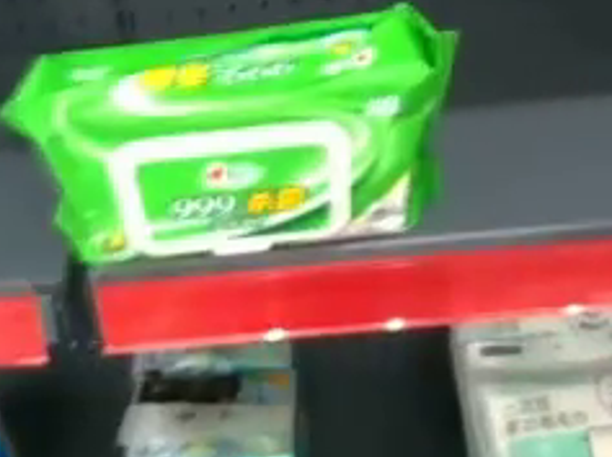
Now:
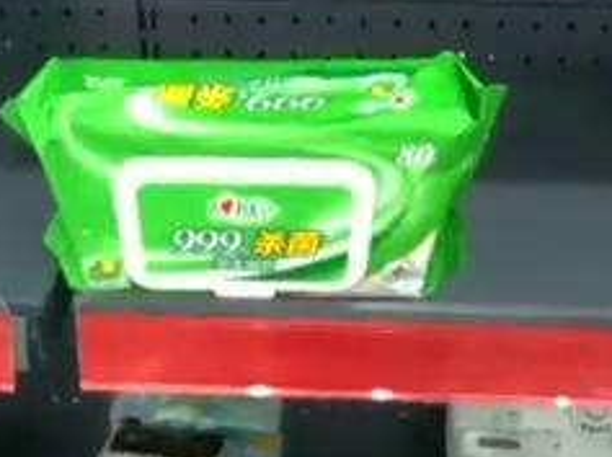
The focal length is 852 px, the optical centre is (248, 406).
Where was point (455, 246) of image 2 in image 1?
[430, 180]
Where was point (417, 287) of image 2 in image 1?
[399, 223]
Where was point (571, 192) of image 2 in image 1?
[538, 110]
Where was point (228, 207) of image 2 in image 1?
[219, 175]
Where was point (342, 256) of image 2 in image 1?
[325, 206]
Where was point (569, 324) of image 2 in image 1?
[540, 240]
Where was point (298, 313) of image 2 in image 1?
[293, 261]
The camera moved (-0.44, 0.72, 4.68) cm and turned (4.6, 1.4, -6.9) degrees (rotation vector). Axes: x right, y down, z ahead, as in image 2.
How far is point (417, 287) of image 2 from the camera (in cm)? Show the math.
In image 1: (399, 223)
Lens distortion: small
Without the rotation = (399, 223) rotated by (-4.6, -1.4, 6.9) degrees = (392, 312)
Disparity in x = 392 - 417 = -25 px
Pixels from centre = 392 - 248 = 144 px
Depth = (focal length · move right - pixels from centre · move ahead) / disparity = (852 · (-0.44) - 144 · 4.68) / (-25) = (-374.88 - 673.92) / (-25) = -1048.8 / (-25) = 42.0 cm
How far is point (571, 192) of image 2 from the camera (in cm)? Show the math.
In image 1: (538, 110)
Lens distortion: small
Without the rotation = (538, 110) rotated by (-4.6, -1.4, 6.9) degrees = (537, 221)
Disparity in x = 537 - 571 = -34 px
Pixels from centre = 537 - 248 = 289 px
Depth = (focal length · move right - pixels from centre · move ahead) / disparity = (852 · (-0.44) - 289 · 4.68) / (-34) = (-374.88 - 1352.52) / (-34) = -1727.4 / (-34) = 50.8 cm
